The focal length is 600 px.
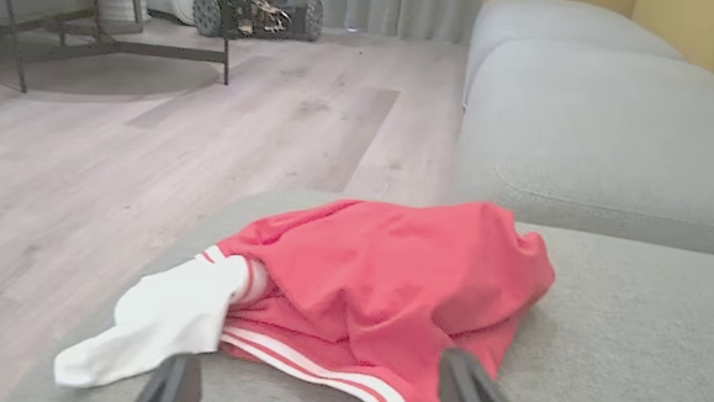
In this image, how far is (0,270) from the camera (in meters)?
1.036

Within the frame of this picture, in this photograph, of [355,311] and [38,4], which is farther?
[38,4]

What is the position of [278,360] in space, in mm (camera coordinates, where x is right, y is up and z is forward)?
(-40, -82, 301)

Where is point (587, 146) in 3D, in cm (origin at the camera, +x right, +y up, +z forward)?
(28.9, 6.5, 80.2)

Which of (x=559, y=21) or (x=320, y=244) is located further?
(x=559, y=21)

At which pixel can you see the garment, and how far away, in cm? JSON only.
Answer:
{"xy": [375, 305], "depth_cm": 29.7}

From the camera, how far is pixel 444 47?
11.990ft

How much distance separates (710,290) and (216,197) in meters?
1.143

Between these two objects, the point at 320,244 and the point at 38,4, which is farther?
the point at 38,4

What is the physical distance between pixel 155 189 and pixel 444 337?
4.111 feet

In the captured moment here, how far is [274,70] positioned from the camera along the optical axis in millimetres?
2676

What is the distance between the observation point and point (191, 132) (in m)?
1.830

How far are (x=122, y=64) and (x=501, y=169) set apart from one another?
84.00 inches

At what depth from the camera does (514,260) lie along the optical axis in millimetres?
332

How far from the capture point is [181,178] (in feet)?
4.940

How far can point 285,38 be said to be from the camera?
3.398 m

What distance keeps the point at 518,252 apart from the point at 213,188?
4.000 feet

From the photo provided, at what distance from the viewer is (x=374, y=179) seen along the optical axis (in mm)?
1649
